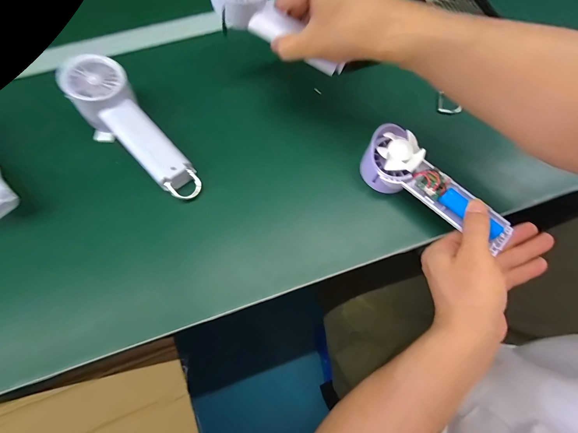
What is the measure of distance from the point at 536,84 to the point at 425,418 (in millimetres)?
305

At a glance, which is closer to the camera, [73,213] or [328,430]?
[328,430]

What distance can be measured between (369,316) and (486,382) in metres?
0.151

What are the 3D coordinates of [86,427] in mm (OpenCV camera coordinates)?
(-216, 225, 297)

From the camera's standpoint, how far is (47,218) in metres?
0.406

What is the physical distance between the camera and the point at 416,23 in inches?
9.25

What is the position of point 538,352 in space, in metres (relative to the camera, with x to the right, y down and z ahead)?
(0.285, 0.155, 0.319)

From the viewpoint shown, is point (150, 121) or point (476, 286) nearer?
point (476, 286)

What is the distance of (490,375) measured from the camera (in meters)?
0.305

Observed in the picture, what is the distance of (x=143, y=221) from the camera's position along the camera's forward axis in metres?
0.490

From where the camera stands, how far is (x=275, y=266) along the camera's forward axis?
59.1cm

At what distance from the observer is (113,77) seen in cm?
31.9

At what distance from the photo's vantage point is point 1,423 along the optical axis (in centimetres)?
27.6

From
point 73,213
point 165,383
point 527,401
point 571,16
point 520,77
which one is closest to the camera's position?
point 520,77

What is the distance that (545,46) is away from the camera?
21.7 centimetres

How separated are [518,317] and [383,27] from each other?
1.528 ft

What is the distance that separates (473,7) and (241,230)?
537 mm

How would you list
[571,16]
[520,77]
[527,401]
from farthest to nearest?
[571,16]
[527,401]
[520,77]

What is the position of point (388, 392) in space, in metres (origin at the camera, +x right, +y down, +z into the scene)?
(0.098, 0.174, 0.276)

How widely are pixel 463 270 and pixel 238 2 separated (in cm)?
35.1

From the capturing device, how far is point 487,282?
0.244 m

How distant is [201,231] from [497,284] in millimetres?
466

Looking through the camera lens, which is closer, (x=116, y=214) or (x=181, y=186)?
(x=181, y=186)
